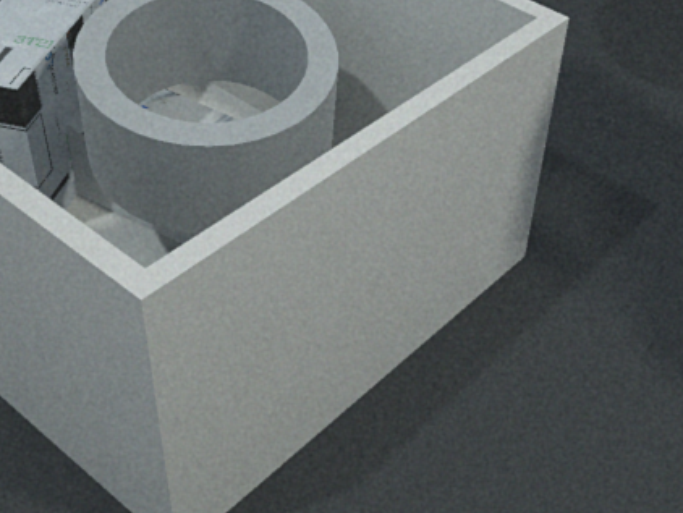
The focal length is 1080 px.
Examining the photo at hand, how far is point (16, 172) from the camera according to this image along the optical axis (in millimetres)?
451

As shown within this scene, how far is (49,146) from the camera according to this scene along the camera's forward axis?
0.456 meters

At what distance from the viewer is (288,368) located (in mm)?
360

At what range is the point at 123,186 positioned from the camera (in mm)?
412

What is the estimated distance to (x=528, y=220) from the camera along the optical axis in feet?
1.500

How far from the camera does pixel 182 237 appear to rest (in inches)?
18.35

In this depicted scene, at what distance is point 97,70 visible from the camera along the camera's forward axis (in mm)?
402

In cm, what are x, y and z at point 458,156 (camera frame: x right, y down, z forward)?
(4.1, -3.5, 37.9)

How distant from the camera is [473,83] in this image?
14.21 inches

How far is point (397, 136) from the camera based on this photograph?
1.116ft
